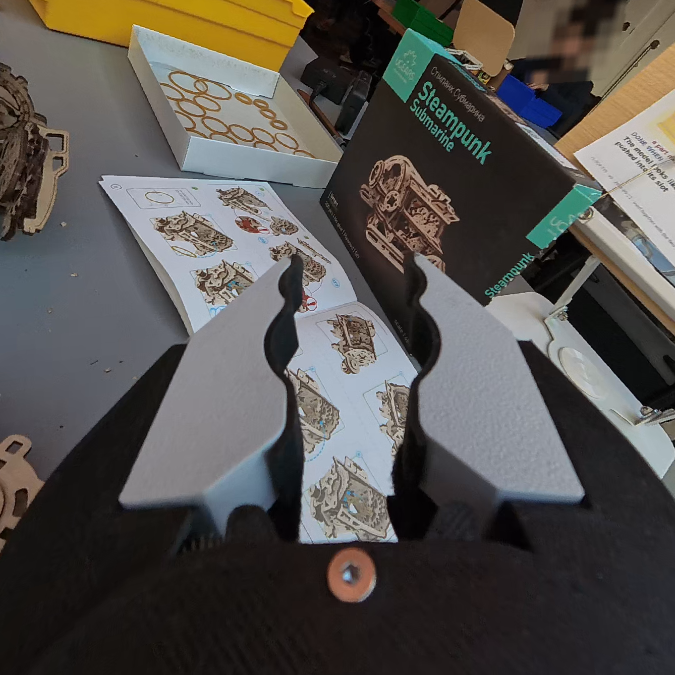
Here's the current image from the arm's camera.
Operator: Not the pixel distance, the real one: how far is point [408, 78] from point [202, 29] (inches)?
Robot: 11.4 in
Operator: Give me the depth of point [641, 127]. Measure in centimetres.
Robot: 30.5 cm
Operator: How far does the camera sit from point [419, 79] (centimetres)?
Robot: 27.9 cm
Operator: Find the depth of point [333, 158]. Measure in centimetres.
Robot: 42.9 cm
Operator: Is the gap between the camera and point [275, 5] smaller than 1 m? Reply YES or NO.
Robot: YES
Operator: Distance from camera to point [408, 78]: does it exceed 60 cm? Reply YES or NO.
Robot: NO
